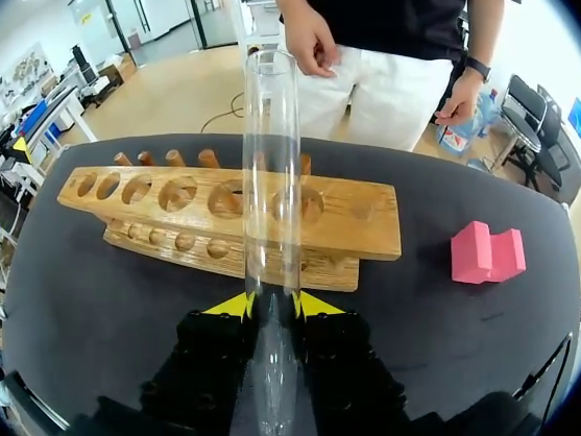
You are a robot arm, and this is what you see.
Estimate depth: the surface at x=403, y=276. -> 6.2 inches.
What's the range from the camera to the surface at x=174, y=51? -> 98.9 inches.
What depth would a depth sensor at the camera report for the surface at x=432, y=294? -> 5.8 inches.
